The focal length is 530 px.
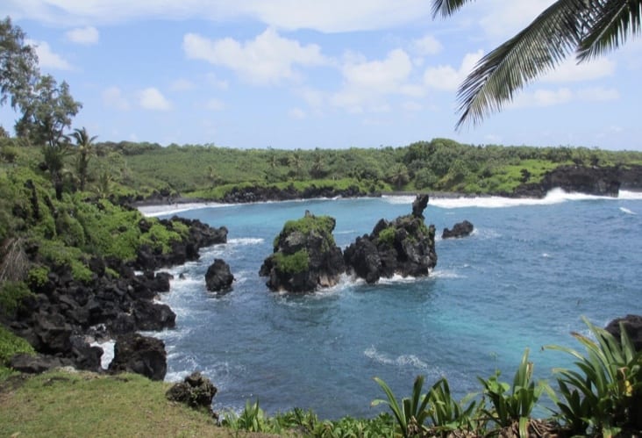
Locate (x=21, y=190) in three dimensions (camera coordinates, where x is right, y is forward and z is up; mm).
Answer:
(-21563, 38312, 2020)

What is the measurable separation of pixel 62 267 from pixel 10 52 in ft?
78.2

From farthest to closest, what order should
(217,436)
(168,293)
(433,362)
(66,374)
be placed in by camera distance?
(168,293) → (433,362) → (66,374) → (217,436)

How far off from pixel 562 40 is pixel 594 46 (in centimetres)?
172

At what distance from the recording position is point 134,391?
16.3m

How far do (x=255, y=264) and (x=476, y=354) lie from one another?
28.1 meters

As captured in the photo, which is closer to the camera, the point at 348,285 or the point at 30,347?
the point at 30,347

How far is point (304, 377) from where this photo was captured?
26.0 m

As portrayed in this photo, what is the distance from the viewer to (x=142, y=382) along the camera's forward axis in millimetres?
17562

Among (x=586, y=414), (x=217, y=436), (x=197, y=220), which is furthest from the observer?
(x=197, y=220)

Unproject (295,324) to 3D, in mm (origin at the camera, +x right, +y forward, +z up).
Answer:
(-1671, 34375, -6798)

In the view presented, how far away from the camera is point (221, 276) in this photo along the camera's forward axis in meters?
42.3

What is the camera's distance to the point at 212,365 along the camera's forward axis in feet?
90.1

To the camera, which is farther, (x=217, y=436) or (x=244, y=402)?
(x=244, y=402)

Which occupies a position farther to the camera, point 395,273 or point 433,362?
point 395,273

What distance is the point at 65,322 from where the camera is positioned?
28203 mm

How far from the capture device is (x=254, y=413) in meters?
13.4

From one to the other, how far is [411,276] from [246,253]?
20.4m

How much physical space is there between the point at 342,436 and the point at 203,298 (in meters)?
30.6

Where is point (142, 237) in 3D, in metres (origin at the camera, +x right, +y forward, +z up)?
(-17.19, 51.25, -1.77)

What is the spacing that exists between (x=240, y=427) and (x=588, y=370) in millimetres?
8713

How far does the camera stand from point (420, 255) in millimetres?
46688

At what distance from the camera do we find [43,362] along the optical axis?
1969 cm
